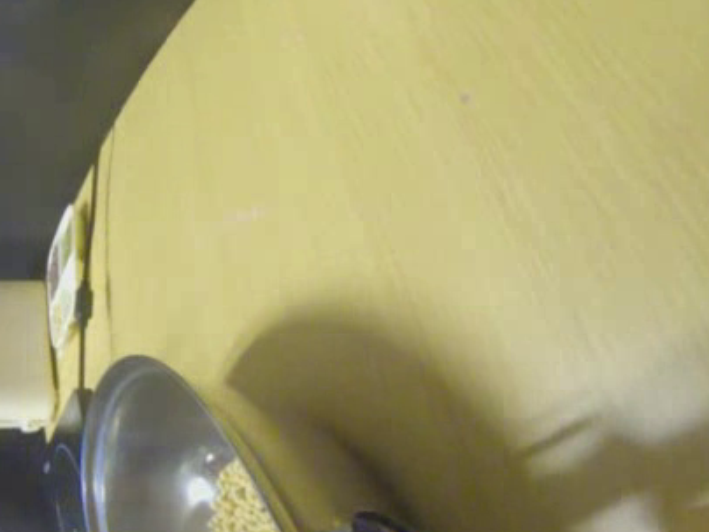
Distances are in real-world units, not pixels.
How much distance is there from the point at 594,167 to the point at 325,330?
15.3cm

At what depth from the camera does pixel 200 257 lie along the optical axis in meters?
0.381

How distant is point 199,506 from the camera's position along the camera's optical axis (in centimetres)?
31.9

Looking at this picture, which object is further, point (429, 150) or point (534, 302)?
point (429, 150)

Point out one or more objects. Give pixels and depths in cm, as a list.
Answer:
- pot (139, 506): 31.7 cm

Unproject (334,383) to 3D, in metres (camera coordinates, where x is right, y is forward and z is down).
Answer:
(-0.010, 0.262, 0.063)

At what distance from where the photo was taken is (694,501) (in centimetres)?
13.3

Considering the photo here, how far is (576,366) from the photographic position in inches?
6.79

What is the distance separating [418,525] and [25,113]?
1.956 ft

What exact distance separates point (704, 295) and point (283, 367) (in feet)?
0.701

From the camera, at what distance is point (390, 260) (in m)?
0.243

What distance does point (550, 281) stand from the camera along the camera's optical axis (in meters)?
0.185

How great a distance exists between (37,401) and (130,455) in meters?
0.533

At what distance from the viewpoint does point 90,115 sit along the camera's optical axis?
57.0 cm

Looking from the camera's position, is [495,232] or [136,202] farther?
[136,202]

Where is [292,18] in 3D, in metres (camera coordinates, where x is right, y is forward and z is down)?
(-0.045, 0.339, -0.188)

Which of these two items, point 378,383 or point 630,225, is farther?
point 378,383

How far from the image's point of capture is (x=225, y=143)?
37.7cm
